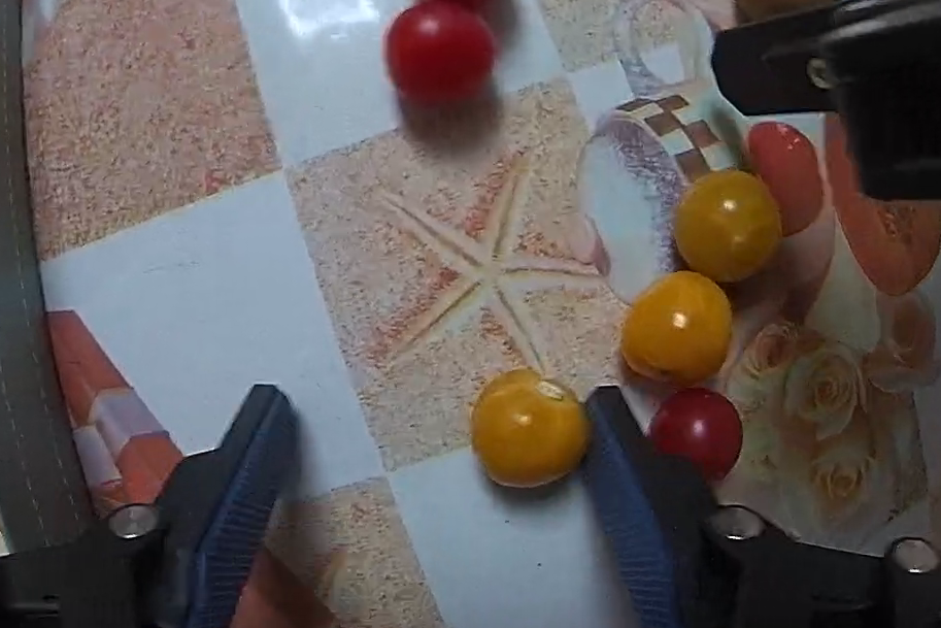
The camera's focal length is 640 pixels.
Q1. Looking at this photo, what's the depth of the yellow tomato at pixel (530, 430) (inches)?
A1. About 4.1in

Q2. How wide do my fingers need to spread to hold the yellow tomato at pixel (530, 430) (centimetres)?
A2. About 2.1cm

